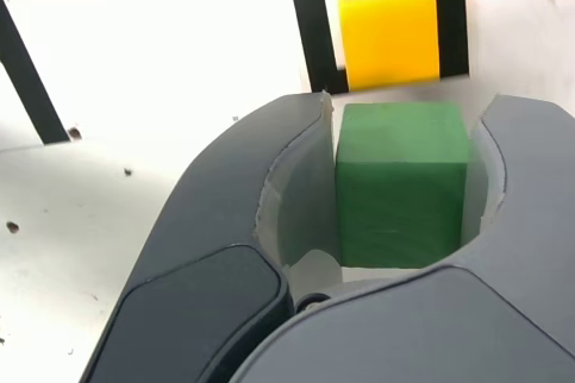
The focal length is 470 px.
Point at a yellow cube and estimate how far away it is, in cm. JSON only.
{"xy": [388, 17], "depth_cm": 19.0}
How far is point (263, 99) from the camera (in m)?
0.295
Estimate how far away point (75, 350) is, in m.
0.404
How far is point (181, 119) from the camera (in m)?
0.303
